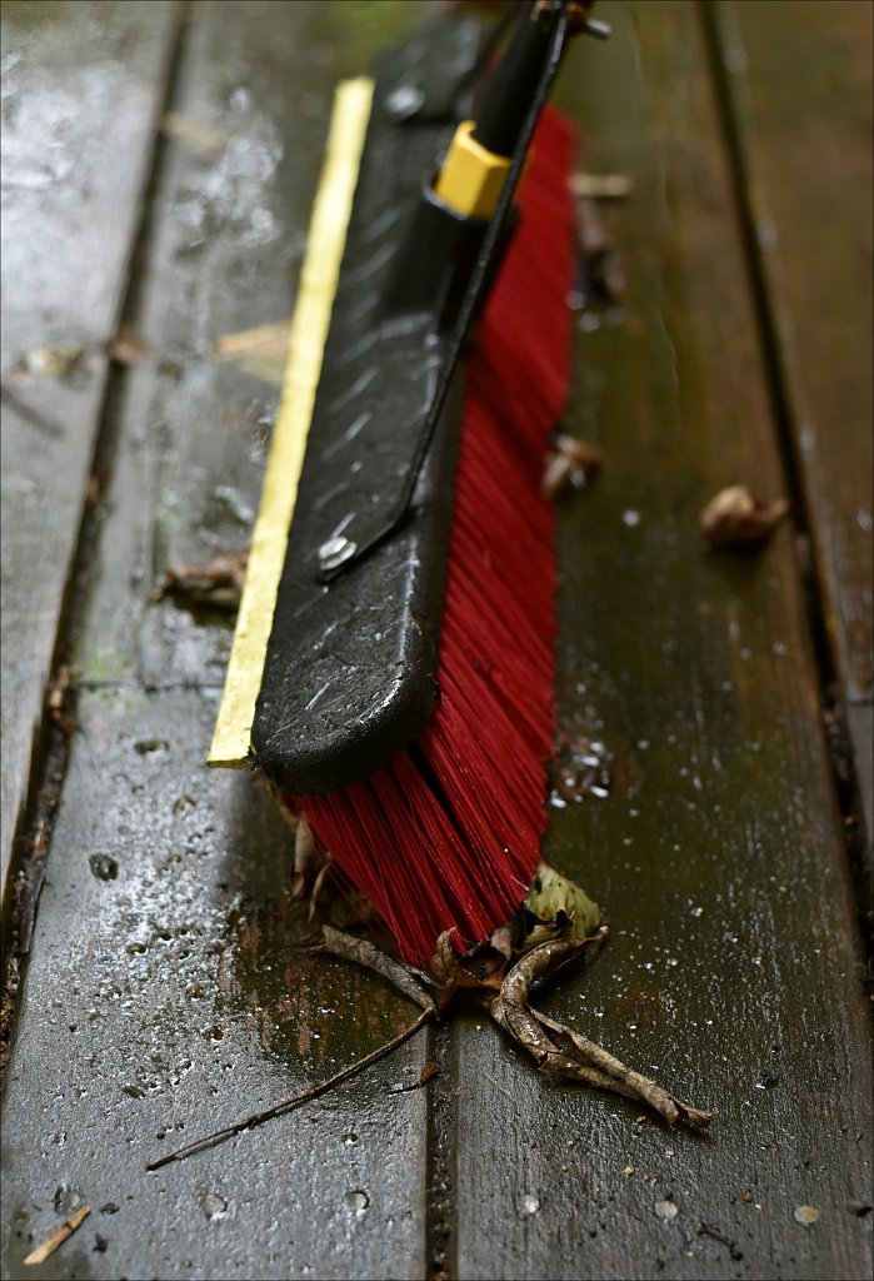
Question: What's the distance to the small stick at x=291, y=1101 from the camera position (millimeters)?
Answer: 680

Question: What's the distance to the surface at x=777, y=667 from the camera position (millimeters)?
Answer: 812

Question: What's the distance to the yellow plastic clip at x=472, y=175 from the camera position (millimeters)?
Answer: 791

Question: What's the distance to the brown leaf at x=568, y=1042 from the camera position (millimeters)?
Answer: 692

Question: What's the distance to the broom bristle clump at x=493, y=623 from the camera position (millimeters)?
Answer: 767

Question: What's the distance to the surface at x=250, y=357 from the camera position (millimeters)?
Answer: 904

